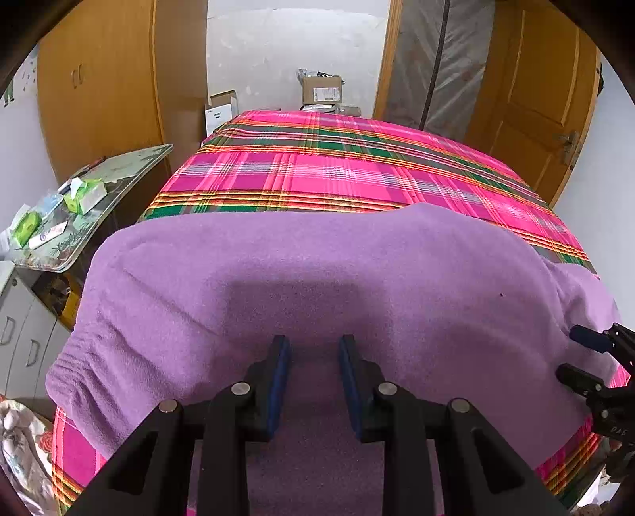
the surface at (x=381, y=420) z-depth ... 7 centimetres
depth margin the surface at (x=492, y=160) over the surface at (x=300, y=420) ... 39 centimetres
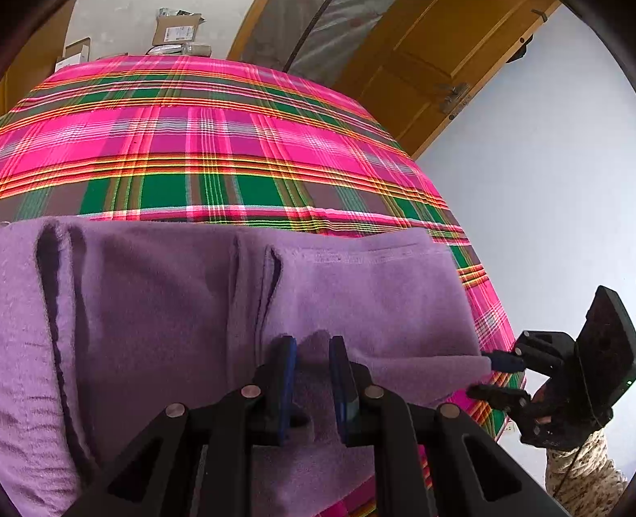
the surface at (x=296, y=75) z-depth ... 141 centimetres
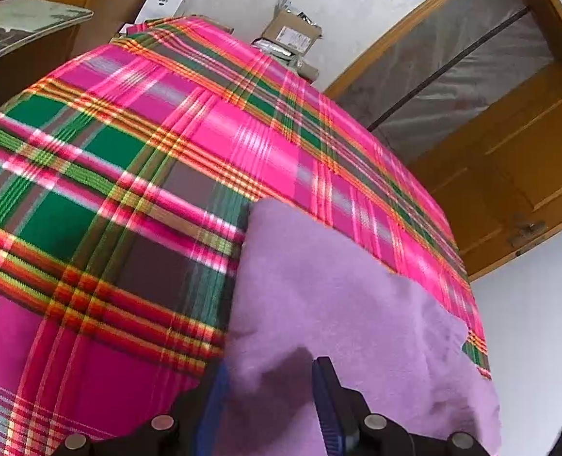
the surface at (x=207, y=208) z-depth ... 20 centimetres
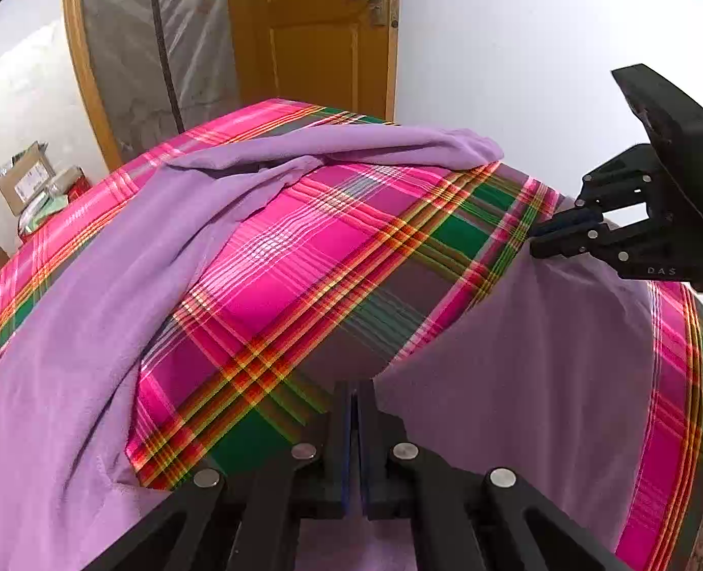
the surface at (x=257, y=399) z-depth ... 15 centimetres
